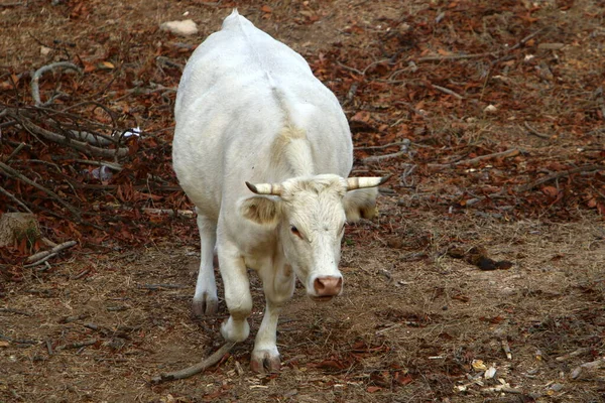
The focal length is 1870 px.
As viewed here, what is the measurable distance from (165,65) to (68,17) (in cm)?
298

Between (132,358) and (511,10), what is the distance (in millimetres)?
14613

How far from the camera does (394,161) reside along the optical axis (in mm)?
19469

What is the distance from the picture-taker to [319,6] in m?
26.5

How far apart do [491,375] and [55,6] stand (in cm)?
1636

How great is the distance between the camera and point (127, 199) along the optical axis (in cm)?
1680

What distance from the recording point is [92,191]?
1686 centimetres

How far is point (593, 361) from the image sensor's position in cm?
1139

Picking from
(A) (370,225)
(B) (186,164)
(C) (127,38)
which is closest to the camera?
(B) (186,164)

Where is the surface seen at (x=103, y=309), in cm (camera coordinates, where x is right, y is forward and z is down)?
(-142, 1335, 77)

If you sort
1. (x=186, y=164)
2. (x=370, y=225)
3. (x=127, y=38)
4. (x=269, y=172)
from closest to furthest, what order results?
(x=269, y=172), (x=186, y=164), (x=370, y=225), (x=127, y=38)

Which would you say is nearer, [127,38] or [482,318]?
[482,318]

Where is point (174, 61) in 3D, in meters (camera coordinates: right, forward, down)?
(-1.63, 23.92, -1.79)

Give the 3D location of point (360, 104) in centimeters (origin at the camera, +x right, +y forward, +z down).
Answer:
(68, 2203, -115)

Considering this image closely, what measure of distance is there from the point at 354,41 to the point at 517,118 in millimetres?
3975

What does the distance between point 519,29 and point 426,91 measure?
2.90 metres

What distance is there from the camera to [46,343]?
478 inches

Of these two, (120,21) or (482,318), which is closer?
(482,318)

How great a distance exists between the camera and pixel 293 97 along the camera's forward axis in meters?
11.8

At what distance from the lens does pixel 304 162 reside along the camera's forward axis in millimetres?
10734

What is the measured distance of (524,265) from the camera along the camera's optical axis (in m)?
14.7

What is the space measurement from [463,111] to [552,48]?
309 centimetres
